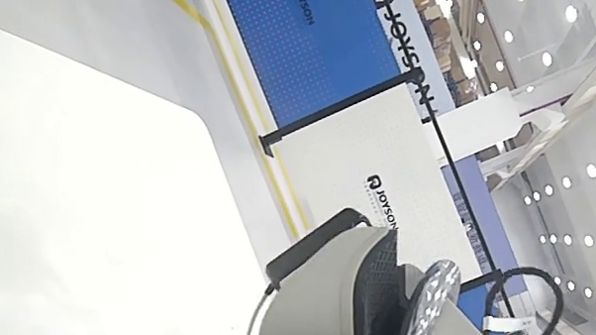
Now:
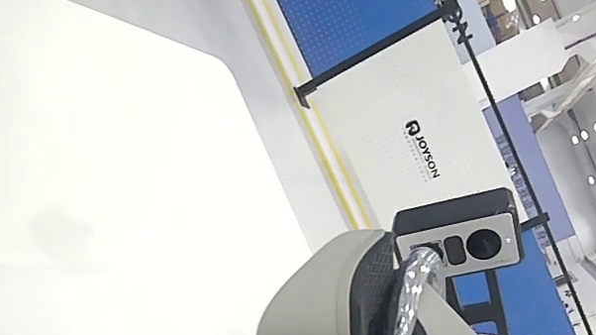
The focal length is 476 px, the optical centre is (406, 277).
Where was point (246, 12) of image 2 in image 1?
[217, 62]
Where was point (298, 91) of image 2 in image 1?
[263, 140]
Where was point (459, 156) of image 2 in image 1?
[418, 210]
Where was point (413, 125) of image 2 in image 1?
[374, 179]
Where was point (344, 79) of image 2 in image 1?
[308, 132]
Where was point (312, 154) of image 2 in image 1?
[274, 201]
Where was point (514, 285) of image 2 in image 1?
out of view
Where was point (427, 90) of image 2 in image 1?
[389, 147]
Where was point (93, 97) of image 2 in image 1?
[77, 146]
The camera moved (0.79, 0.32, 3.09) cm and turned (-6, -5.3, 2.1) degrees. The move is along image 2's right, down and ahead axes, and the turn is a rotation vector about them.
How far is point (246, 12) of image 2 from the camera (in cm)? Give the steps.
Same point in image 1: (217, 62)
Lens distortion: small
Without the rotation = (217, 62) rotated by (6, 5.3, -2.1) degrees = (249, 14)
Shift in x = 249 - 246 = 3 px, too small to triangulate
Estimated depth ≈ 269.1 cm
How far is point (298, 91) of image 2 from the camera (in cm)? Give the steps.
Same point in image 1: (263, 140)
Lens distortion: small
Without the rotation = (263, 140) rotated by (6, 5.3, -2.1) degrees = (300, 93)
Shift in x = 300 - 298 = 2 px, too small to triangulate
Estimated depth ≈ 306.0 cm
